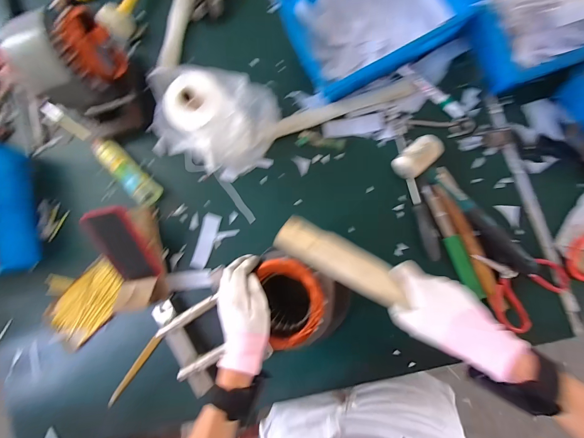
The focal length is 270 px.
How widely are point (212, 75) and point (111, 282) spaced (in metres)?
0.49

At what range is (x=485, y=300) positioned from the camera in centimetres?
47.3

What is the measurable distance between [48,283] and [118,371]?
25.7 cm

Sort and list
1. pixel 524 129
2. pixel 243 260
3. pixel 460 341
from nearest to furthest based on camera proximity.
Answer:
pixel 460 341
pixel 243 260
pixel 524 129

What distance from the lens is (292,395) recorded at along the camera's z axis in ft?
1.72

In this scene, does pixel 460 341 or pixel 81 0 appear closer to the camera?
pixel 460 341

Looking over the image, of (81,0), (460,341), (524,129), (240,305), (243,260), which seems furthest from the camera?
(81,0)

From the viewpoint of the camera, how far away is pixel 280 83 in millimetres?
549

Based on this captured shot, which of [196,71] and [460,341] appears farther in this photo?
[196,71]

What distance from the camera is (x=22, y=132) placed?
2.093ft

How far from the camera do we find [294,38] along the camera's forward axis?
484mm

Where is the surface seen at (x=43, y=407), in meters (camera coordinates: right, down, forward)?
(-0.559, 0.423, 0.602)

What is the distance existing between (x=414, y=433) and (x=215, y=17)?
0.86 meters

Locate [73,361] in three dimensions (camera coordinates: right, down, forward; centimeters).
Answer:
(-48.7, 31.6, 59.7)

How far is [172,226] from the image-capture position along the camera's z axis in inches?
22.75

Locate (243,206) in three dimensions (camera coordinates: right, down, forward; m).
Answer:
(-0.100, -0.025, 0.560)

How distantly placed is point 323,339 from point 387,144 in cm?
39.7

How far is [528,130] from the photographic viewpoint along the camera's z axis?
1.552 ft

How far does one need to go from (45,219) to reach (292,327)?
0.63 metres

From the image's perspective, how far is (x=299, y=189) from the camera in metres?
0.55

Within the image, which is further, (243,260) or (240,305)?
(243,260)

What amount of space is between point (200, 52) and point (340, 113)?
1.087 feet

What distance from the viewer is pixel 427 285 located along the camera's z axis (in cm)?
33.9
